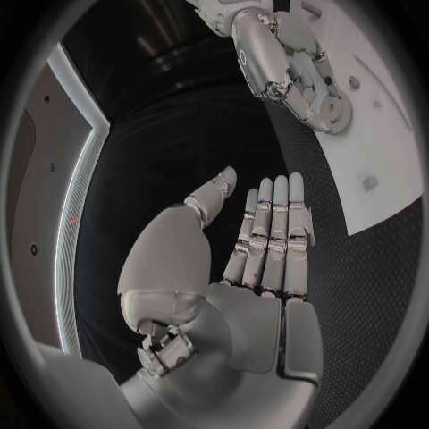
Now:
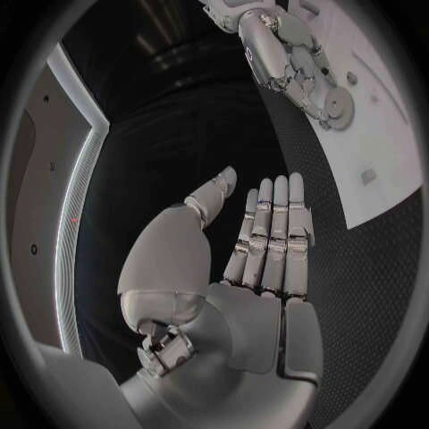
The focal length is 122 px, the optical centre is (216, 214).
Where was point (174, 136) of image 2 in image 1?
[175, 137]
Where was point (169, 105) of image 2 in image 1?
[170, 106]
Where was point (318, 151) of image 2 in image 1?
[318, 152]
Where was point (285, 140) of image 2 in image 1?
[285, 141]
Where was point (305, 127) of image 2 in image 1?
[305, 128]
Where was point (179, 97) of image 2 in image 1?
[179, 99]
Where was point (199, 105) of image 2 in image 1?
[200, 107]
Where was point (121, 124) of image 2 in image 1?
[121, 126]
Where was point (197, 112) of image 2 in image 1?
[197, 113]
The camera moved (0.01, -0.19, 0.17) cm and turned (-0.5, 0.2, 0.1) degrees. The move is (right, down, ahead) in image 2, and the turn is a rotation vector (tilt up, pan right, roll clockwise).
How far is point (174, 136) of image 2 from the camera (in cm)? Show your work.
Match in image 1: (175, 137)
Lens distortion: too large to triangulate
Depth: about 83.9 cm
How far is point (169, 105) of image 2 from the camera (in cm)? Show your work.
Match in image 1: (170, 106)
Lens distortion: too large to triangulate
Depth: about 101.6 cm
